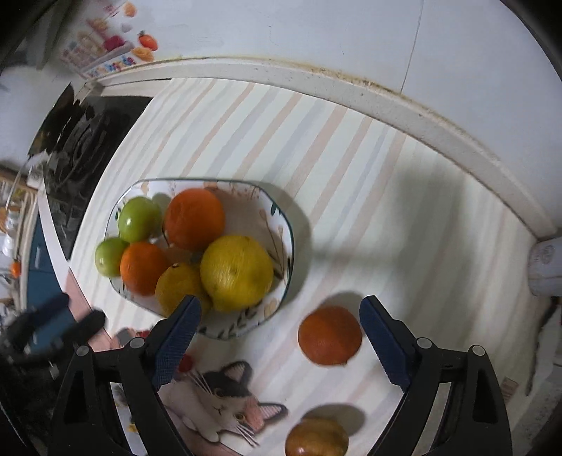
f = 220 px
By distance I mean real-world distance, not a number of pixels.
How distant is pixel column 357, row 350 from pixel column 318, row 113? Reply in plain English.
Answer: Best guess: 0.269 m.
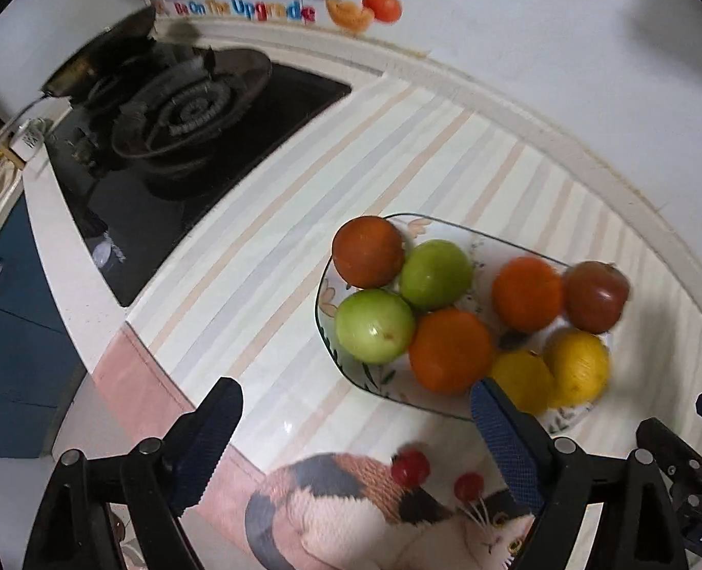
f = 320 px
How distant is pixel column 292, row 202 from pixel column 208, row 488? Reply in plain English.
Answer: Best guess: 0.297 m.
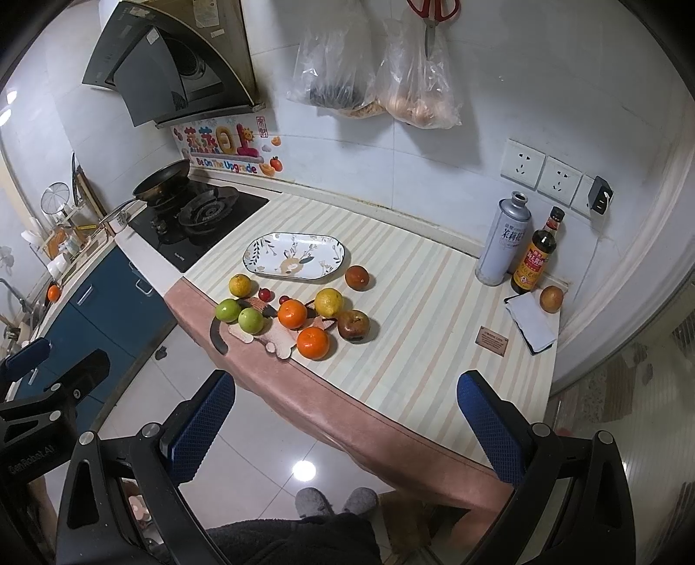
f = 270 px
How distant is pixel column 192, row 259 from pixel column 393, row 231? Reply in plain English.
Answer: Best guess: 0.630 m.
